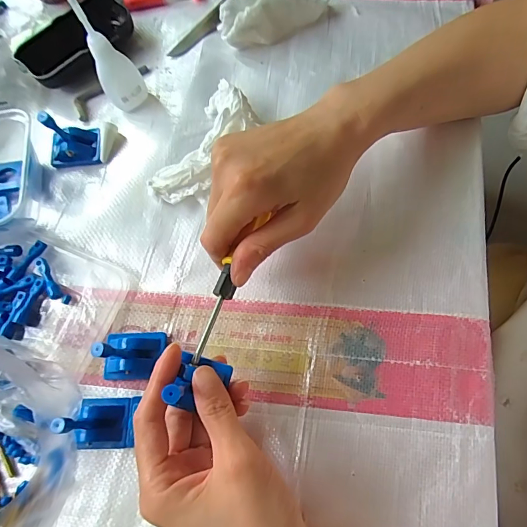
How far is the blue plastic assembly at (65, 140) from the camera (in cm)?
32.8
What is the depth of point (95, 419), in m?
0.241
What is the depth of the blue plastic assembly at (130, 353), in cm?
27.1
